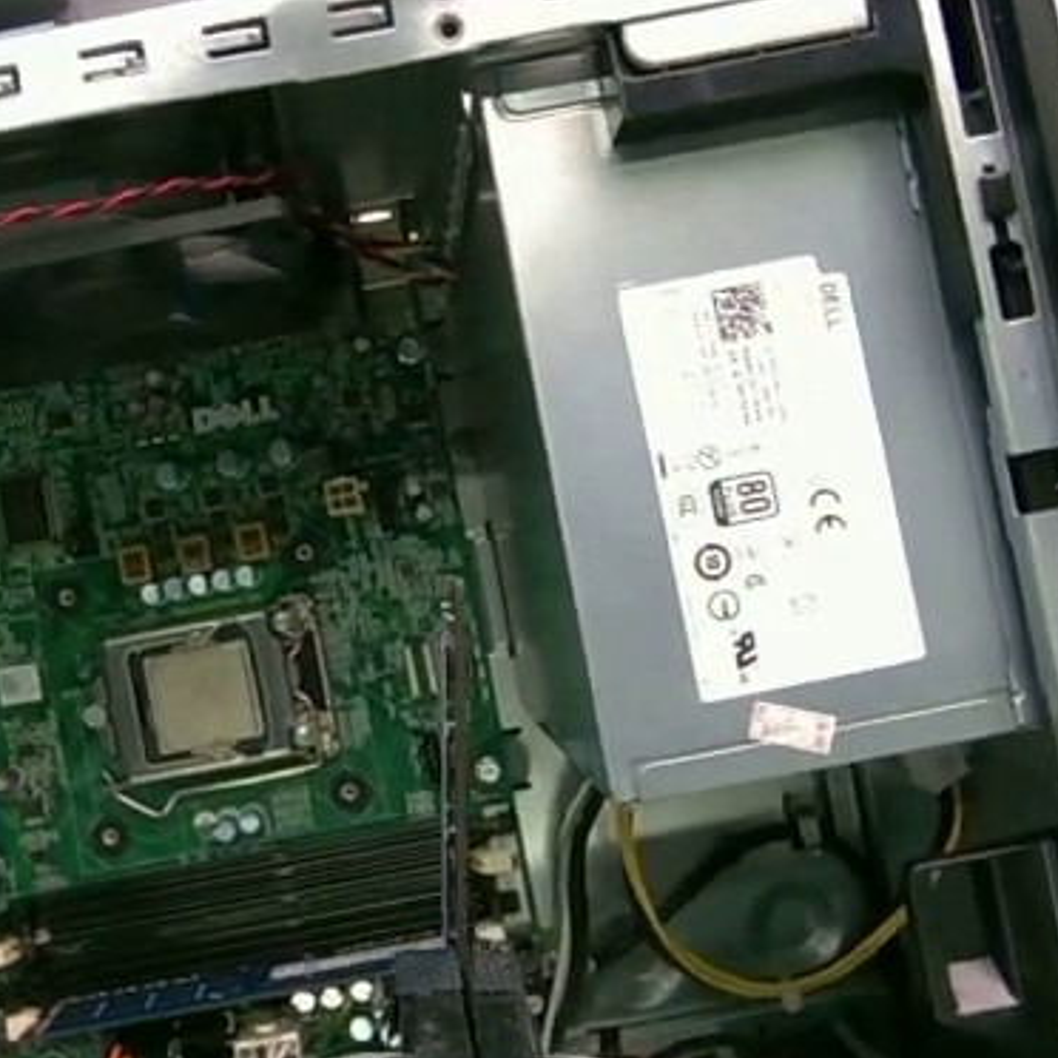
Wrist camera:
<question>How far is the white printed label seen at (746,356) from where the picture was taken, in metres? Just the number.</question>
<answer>0.208</answer>
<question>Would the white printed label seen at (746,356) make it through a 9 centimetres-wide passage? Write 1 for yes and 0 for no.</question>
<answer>1</answer>
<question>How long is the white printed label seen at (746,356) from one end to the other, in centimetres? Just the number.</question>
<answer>7.7</answer>
